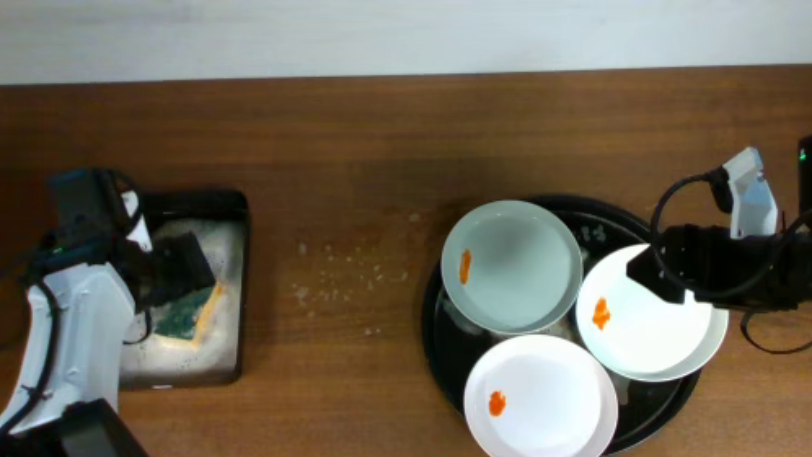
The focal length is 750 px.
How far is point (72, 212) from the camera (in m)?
0.67
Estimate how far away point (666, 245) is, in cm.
65.1
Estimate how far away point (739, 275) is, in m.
0.61
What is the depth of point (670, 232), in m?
0.64
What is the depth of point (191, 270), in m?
0.82
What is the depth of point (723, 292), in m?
0.62
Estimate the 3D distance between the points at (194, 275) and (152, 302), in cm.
5.6
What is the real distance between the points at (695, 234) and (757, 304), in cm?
8.5
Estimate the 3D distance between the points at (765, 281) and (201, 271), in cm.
58.2
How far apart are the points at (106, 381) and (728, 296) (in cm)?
48.5
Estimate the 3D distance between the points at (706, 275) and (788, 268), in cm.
6.3
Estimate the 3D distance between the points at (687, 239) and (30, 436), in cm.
50.0
